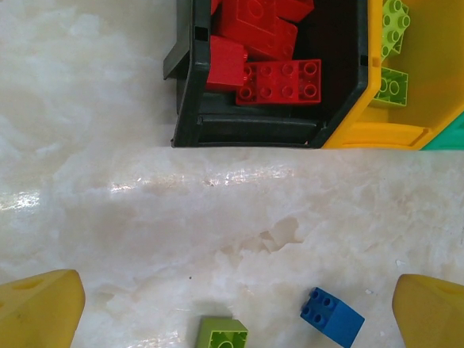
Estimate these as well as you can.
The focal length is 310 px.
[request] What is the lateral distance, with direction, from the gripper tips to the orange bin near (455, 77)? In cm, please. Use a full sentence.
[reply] Lining my fingers up with the orange bin near (455, 77) takes a sideways move of 18.5 centimeters right.
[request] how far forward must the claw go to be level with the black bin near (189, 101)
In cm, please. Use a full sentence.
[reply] Projected onto the approach axis, the distance from the fingertips to the black bin near (189, 101) comes to 10.7 centimeters.
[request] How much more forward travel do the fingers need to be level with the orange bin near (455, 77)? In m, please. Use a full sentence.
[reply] The forward offset of the orange bin near (455, 77) from the gripper's fingertips along the tool axis is 0.205 meters.
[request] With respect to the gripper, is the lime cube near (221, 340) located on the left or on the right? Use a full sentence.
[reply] To grasp the lime cube near (221, 340), the jaws have to slide left.
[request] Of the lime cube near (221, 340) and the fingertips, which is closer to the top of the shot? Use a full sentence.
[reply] The fingertips are nearer the top of the shot than the lime cube near (221, 340).
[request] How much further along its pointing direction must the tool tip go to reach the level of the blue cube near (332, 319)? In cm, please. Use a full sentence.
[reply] Moving straight along its axis, the tool tip reaches the level of the blue cube near (332, 319) after 11.5 centimeters.
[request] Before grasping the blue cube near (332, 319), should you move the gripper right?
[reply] yes
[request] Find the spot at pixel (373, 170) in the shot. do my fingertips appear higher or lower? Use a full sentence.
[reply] In the shot, the fingertips appear lower than the spot at pixel (373, 170).
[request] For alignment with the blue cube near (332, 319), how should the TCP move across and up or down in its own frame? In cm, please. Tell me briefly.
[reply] Shift 8.1 centimeters right and 15.4 centimeters down.
